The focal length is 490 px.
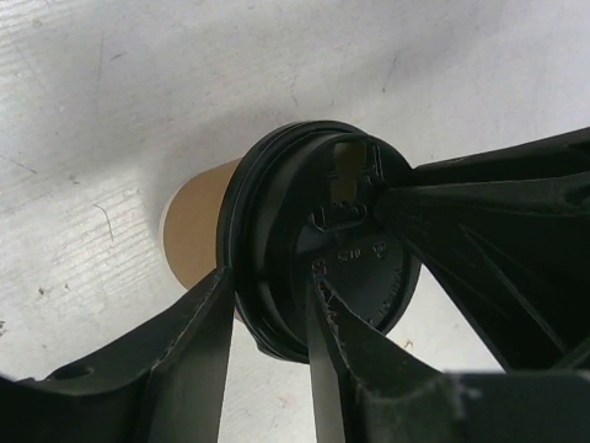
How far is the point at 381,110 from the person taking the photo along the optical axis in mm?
286

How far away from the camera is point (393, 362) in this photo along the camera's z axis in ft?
0.264

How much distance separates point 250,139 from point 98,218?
0.280 ft

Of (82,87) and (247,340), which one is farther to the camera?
(247,340)

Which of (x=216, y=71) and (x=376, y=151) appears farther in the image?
(x=216, y=71)

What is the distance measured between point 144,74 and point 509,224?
170 millimetres

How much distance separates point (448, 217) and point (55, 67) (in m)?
0.172

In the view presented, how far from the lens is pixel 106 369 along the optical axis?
0.240 feet

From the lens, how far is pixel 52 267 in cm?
22.8

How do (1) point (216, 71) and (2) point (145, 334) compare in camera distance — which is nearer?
(2) point (145, 334)

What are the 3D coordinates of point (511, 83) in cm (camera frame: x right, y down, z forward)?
(14.5, -9.3, 32.6)

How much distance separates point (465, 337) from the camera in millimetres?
384

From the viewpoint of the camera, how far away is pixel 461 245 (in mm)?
155

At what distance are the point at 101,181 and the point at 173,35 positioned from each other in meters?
0.076

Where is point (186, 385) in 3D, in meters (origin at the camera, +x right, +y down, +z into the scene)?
(-0.018, 0.028, 0.081)

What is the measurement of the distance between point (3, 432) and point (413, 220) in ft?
0.474

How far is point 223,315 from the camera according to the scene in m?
0.123

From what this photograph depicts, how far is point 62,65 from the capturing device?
20.5cm

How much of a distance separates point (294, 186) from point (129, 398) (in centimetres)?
10.5

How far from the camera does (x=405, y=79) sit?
287 mm

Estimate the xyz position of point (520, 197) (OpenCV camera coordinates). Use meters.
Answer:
(0.060, -0.006, 0.128)

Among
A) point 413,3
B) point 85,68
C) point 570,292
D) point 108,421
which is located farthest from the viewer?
point 413,3

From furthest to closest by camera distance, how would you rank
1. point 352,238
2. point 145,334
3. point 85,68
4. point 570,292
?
point 85,68 → point 352,238 → point 570,292 → point 145,334
